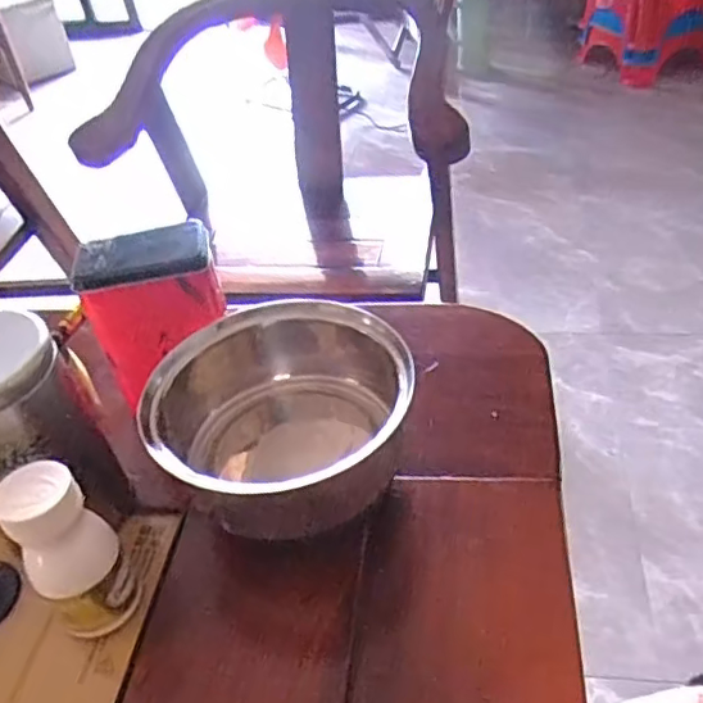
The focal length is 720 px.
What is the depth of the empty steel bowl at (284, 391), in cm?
46.2
